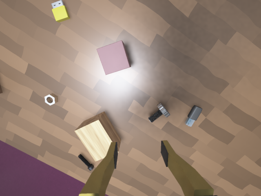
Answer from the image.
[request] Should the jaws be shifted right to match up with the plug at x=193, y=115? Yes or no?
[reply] yes
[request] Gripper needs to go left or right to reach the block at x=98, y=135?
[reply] Should be left.
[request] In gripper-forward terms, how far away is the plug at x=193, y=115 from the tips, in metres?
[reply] Estimated 0.079 metres.
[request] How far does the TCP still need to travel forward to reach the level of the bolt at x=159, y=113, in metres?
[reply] Roughly 0.077 metres ahead of the tips.
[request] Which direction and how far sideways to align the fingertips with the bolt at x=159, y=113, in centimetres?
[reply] Estimate: 4.3 centimetres right.
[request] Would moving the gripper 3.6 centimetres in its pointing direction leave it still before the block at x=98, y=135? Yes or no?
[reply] yes
